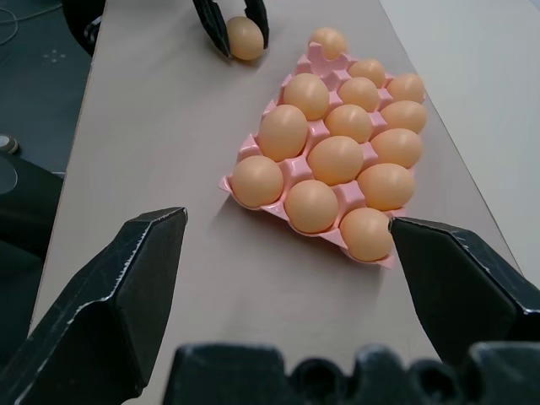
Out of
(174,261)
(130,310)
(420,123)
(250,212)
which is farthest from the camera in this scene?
(420,123)

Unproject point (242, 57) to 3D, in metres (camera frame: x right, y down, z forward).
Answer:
(-0.026, -0.151, 0.354)

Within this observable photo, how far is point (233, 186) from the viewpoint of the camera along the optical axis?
0.237 metres

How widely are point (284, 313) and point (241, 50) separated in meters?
0.266

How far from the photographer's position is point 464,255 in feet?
0.226

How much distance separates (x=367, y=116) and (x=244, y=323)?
0.197 meters

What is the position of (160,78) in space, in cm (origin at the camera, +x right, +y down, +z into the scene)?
(-10.5, -12.1, 32.9)

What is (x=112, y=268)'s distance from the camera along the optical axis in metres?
0.062

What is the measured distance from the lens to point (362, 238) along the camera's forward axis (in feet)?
0.749

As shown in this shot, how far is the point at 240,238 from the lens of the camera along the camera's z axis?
248 mm

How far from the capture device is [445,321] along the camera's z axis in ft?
0.249

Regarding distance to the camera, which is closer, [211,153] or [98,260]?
[98,260]

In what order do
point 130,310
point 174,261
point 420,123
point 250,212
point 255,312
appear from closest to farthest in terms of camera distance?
1. point 130,310
2. point 174,261
3. point 255,312
4. point 250,212
5. point 420,123

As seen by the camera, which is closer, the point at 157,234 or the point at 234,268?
the point at 157,234

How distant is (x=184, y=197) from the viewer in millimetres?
258

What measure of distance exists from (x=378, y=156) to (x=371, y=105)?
2.26 inches

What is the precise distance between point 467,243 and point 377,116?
0.862 feet

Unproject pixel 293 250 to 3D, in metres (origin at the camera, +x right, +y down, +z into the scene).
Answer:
(0.019, 0.037, 0.252)

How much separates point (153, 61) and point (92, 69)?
2.29 inches

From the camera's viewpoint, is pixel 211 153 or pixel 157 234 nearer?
pixel 157 234

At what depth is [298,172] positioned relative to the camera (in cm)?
25.3

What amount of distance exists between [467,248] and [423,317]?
26 millimetres

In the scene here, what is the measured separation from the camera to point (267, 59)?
380 mm
